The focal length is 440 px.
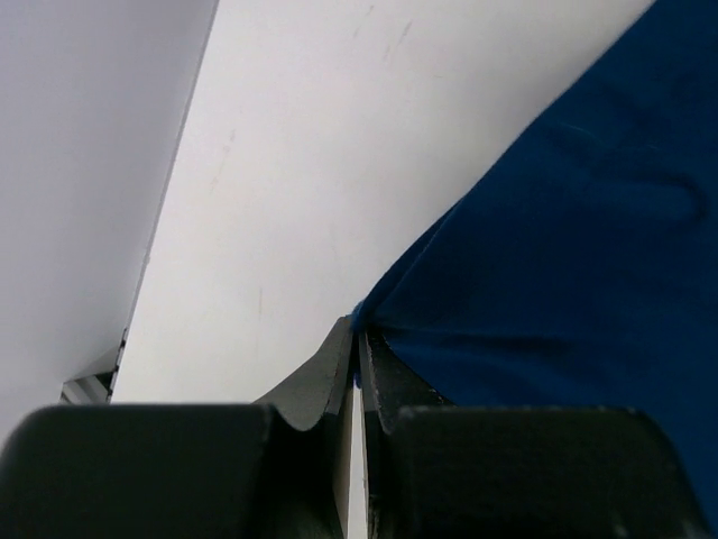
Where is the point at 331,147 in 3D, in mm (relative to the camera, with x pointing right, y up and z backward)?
(-10, 69, -241)

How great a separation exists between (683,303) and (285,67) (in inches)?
8.91

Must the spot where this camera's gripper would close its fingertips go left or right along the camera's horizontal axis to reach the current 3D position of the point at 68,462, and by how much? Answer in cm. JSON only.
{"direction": "left", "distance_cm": 1.8}

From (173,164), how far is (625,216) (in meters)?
0.284

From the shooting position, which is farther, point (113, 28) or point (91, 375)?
point (91, 375)

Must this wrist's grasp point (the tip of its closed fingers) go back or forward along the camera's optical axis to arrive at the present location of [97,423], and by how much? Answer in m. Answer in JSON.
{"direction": "back", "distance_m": 0.116}

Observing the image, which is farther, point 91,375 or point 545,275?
point 91,375

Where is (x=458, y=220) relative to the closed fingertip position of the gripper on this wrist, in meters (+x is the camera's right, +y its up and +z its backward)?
(0.049, 0.040, -0.041)

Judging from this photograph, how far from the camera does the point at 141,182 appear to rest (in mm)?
367

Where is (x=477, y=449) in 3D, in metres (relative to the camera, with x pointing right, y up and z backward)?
(0.009, -0.013, -0.032)

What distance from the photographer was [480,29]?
192 mm

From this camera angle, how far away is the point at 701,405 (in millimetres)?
160

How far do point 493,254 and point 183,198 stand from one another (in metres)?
0.224

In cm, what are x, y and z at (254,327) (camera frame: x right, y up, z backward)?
(-6.2, -3.5, -28.7)

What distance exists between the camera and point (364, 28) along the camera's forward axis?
22.4 centimetres

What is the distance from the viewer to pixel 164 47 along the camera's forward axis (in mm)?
322

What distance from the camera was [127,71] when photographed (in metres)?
0.315

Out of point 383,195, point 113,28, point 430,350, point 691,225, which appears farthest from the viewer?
point 113,28

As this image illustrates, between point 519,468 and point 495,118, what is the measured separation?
7.43 inches

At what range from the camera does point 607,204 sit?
16.6cm

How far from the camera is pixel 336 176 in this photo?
0.793 feet

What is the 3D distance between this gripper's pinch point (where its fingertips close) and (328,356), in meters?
0.045

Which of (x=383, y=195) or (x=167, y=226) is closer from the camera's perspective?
(x=383, y=195)

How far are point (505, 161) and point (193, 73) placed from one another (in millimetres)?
264

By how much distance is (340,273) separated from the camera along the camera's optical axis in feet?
0.805

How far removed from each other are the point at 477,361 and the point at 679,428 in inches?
3.08

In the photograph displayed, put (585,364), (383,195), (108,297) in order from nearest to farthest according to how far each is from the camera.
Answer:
1. (585,364)
2. (383,195)
3. (108,297)
